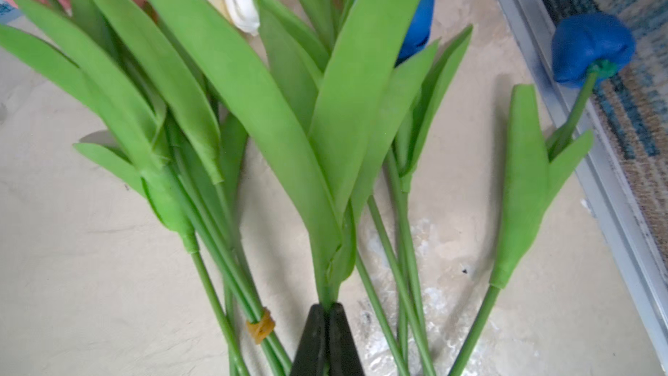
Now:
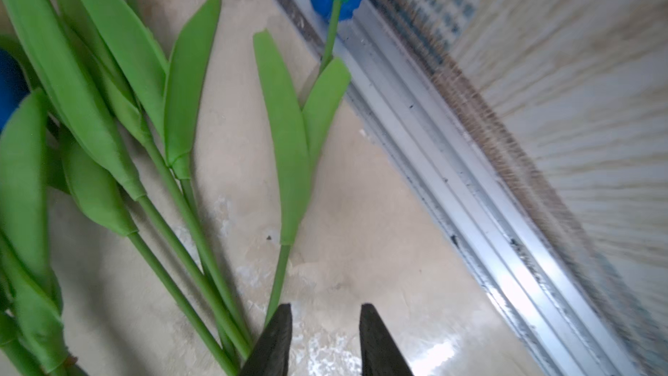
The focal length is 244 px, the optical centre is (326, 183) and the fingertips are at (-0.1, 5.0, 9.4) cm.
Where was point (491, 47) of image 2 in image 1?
out of view
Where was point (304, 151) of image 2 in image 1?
[541, 207]
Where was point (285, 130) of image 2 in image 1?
[526, 182]
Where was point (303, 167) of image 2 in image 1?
[535, 221]
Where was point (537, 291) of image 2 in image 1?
out of view
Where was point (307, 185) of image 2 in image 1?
[535, 240]
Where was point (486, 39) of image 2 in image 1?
out of view
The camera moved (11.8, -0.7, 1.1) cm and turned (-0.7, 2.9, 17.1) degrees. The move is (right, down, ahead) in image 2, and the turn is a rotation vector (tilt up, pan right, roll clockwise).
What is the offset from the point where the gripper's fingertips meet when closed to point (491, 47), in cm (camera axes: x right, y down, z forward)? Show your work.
Match in image 1: out of view, so can't triangulate
Estimated depth ~ 11.5 cm
Right of the camera ~ 7.8 cm
Down from the camera ~ -6.0 cm
Offset = (right, down, depth) - fingertips = (7.8, -6.0, 11.5) - (-0.1, 5.0, 9.4) = (7.9, -11.0, 2.1) cm
If I closed now, would that point be between the fingertips? no
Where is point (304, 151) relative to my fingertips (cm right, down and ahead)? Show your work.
Match in image 1: (541, 207)
Lens distortion: small
Without the rotation = (541, 207) rotated by (0.7, -2.9, -17.1) degrees = (517, 143)
Shift in x = 517 - 304 = 213 px
Pixels from centre = 517 - 326 = 191 px
Depth = (focal length * move right - pixels from centre * move ahead) / shift = (244 * 11.8 - 191 * 1.1) / 213 = (2879.2 - 210.1) / 213 = 2669.1 / 213 = 12.5 cm
Right of the camera = (x - centre x) * depth / focal length = (304 - 326) * 12.5 / 244 = -1.1 cm
Down from the camera = (y - centre y) * depth / focal length = (151 - 183) * 12.5 / 244 = -1.6 cm
Offset = (right, down, depth) - fingertips = (-1.1, -1.6, 12.5) - (-0.1, 5.0, 9.4) = (-1.0, -6.6, 3.1) cm
If I closed now, would that point be between the fingertips? no
